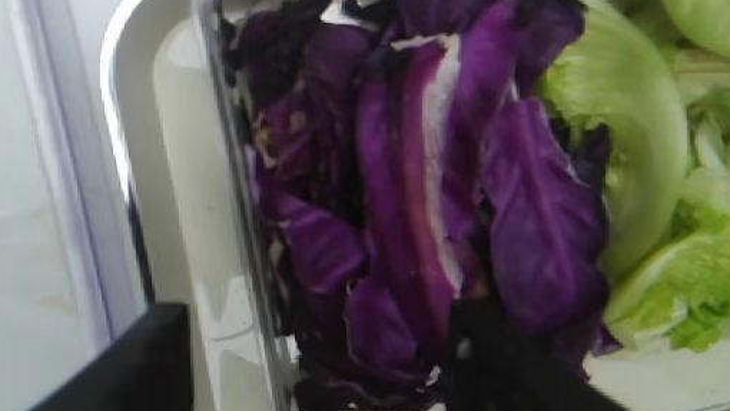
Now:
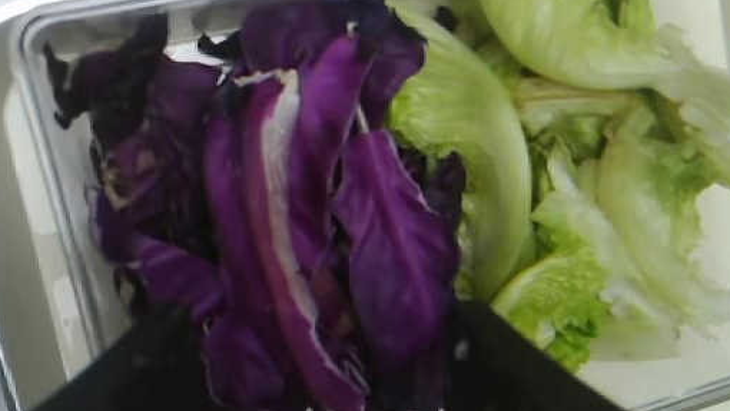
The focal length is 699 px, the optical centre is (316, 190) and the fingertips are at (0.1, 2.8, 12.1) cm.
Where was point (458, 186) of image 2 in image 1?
[604, 159]
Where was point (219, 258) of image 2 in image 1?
[365, 221]
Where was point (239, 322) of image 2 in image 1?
[381, 285]
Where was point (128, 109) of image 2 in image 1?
[285, 70]
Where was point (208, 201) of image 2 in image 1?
[358, 164]
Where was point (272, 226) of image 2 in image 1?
[427, 191]
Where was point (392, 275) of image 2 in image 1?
[535, 246]
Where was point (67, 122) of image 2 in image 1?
[233, 81]
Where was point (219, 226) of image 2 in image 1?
[368, 190]
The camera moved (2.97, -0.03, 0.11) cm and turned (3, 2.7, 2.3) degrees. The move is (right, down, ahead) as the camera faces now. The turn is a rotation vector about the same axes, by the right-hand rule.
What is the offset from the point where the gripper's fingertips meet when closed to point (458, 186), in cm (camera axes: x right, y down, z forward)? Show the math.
Match in image 1: (604, 159)
Lens distortion: small
With the camera's turn undone = (604, 159) rotated by (-3, -2.7, -2.3) degrees = (565, 185)
Parallax in x = 565 − 458 = 107 px
Pixels from centre = 565 − 316 = 249 px
Depth = (focal length × move right − pixels from centre × move ahead) / parallax = (699 × 2.97 − 249 × 0.11) / 107 = (2076.03 − 27.39) / 107 = 2048.64 / 107 = 19.1 cm
Right of the camera = (x − centre x) × depth / focal length = (458 − 316) × 19.1 / 699 = 3.9 cm
Down from the camera = (y − centre y) × depth / focal length = (186 − 190) × 19.1 / 699 = -0.1 cm
Offset = (right, down, depth) − fingertips = (3.9, -0.1, 19.1) − (0.1, 2.8, 12.1) = (3.8, -2.9, 7.0) cm
If I closed now, would that point be between the fingertips? no
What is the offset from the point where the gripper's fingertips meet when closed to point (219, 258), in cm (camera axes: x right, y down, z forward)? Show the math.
Match in image 1: (365, 221)
Lens distortion: small
With the camera's turn undone = (365, 221) rotated by (-3, -2.7, -2.3) degrees = (334, 256)
Parallax in x = 334 − 219 = 115 px
Pixels from centre = 334 − 316 = 18 px
Depth = (focal length × move right − pixels from centre × move ahead) / parallax = (699 × 2.97 − 18 × 0.11) / 115 = (2076.03 − 1.98) / 115 = 2074.05 / 115 = 18.0 cm
Right of the camera = (x − centre x) × depth / focal length = (219 − 316) × 18.0 / 699 = -2.5 cm
Down from the camera = (y − centre y) × depth / focal length = (258 − 190) × 18.0 / 699 = 1.8 cm
Offset = (right, down, depth) − fingertips = (-2.5, 1.8, 18.0) − (0.1, 2.8, 12.1) = (-2.6, -1.0, 5.9) cm
If I closed now, would that point be between the fingertips? no
